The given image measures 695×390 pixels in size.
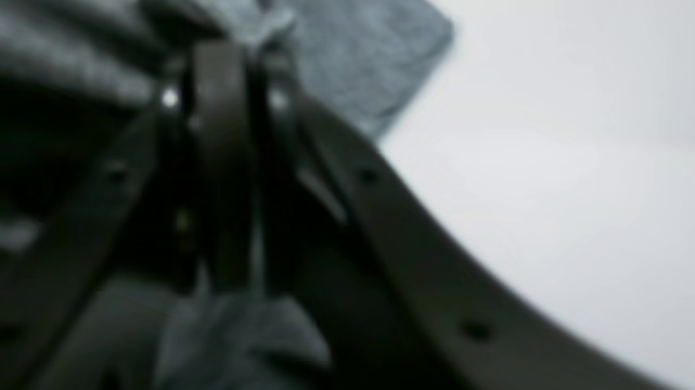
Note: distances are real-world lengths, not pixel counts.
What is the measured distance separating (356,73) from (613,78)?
0.384 feet

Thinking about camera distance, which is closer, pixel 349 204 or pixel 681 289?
pixel 349 204

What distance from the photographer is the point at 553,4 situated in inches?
10.77

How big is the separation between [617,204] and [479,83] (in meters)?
0.07

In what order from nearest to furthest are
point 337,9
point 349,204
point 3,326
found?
1. point 3,326
2. point 349,204
3. point 337,9

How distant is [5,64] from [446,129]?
161mm

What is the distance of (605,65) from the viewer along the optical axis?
0.893 feet

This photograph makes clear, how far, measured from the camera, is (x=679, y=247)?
258 millimetres

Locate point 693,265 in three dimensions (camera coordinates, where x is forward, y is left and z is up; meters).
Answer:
(0.257, -0.130, -0.025)

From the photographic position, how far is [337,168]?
0.09 meters

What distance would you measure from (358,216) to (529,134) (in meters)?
0.19

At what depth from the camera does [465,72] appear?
0.822 ft

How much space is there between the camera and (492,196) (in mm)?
240

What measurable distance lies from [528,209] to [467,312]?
0.19m

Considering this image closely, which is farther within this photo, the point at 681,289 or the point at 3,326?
the point at 681,289

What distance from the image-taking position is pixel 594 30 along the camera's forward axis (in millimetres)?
276

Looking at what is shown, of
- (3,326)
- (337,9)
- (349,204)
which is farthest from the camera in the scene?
(337,9)

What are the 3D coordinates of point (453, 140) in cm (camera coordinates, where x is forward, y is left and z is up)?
(24.1, -4.0, 2.2)

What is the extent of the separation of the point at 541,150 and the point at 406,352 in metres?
0.20

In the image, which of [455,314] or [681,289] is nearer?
[455,314]

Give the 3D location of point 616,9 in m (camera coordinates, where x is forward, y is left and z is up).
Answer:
(0.284, -0.119, 0.085)

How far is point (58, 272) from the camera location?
0.06 meters

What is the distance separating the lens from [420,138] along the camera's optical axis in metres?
0.24
